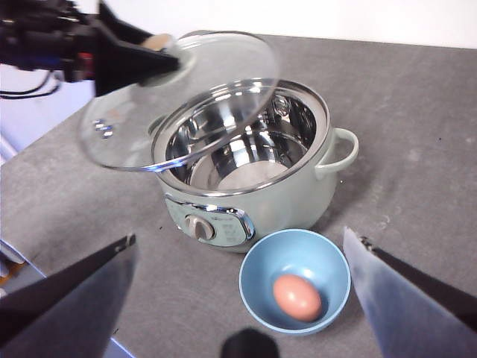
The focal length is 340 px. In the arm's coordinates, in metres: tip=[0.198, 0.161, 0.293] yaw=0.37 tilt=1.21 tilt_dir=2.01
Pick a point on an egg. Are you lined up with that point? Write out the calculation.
Egg: pixel (295, 294)
Going straight down, the gripper lands: below the picture
Gap right in the picture ≈ 0.015 m
Gap up in the picture ≈ 0.103 m
Picture right, in the arm's axes = (cos(yaw), sin(yaw)) = (cos(0.37), sin(0.37)) = (0.932, 0.362)
Picture up, in the arm's axes = (-sin(yaw), cos(yaw)) = (-0.362, 0.932)
Move = gap right × picture right + gap up × picture up = 0.015 × (0.932, 0.362) + 0.103 × (-0.362, 0.932) = (-0.023, 0.101) m
Target = tip + move = (0.198, 0.161) + (-0.023, 0.101) = (0.175, 0.262) m
Length of the move = √((-0.023)² + 0.101²) = 0.104 m
Lined up (within 0.02 m)? 0.104 ≥ 0.02, so no
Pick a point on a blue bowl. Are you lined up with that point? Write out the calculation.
Blue bowl: pixel (302, 253)
Going straight down, the gripper lands: below the picture
Gap right in the picture ≈ 0.030 m
Gap up in the picture ≈ 0.159 m
Picture right, in the arm's axes = (cos(yaw), sin(yaw)) = (cos(0.37), sin(0.37)) = (0.932, 0.362)
Picture up, in the arm's axes = (-sin(yaw), cos(yaw)) = (-0.362, 0.932)
Move = gap right × picture right + gap up × picture up = 0.030 × (0.932, 0.362) + 0.159 × (-0.362, 0.932) = (-0.030, 0.159) m
Target = tip + move = (0.198, 0.161) + (-0.030, 0.159) = (0.168, 0.320) m
Length of the move = √((-0.030)² + 0.159²) = 0.162 m
Lined up (within 0.02 m)? 0.162 ≥ 0.02, so no
